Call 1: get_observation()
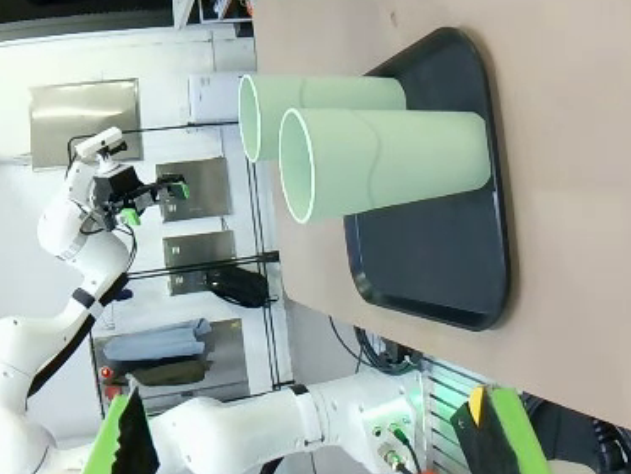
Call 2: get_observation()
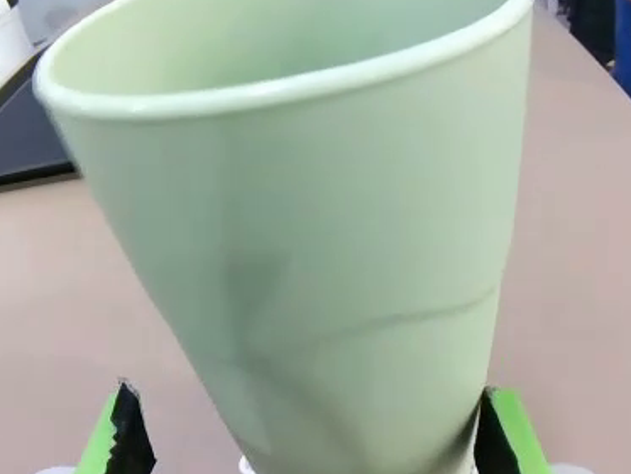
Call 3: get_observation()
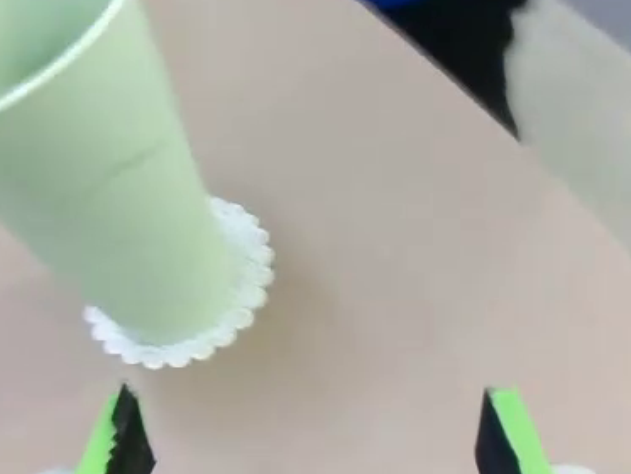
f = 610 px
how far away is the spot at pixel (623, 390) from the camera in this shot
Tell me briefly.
Roughly 0.23 m.
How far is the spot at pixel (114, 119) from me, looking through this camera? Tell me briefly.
Looks like 0.17 m.
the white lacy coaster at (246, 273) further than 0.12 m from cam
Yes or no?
Yes.
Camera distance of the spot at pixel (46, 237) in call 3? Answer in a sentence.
Its depth is about 0.20 m.
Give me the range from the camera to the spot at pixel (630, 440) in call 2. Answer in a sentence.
That's 0.19 m.
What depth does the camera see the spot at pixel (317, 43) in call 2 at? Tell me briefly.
About 0.15 m from the camera.
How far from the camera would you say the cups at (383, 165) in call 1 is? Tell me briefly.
About 0.44 m.
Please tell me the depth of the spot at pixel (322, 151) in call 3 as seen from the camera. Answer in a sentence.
It's about 0.33 m away.
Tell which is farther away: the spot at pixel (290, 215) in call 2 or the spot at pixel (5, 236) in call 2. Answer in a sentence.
My answer is the spot at pixel (5, 236) in call 2.
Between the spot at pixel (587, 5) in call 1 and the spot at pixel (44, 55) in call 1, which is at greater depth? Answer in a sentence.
I'd go with the spot at pixel (44, 55) in call 1.
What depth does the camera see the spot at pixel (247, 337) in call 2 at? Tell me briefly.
Approximately 0.10 m.
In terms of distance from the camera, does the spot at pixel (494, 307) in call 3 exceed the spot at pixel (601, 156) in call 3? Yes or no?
No.
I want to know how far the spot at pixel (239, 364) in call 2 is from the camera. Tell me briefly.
0.11 m.
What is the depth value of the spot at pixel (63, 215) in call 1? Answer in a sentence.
Its depth is about 0.98 m.
